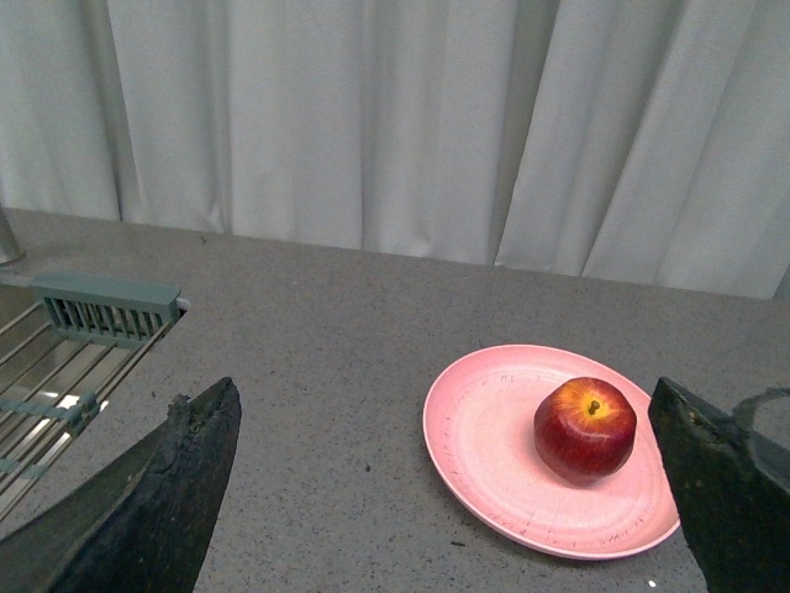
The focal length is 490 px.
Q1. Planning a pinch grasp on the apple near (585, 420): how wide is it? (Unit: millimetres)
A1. 84

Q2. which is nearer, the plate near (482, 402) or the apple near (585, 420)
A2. apple

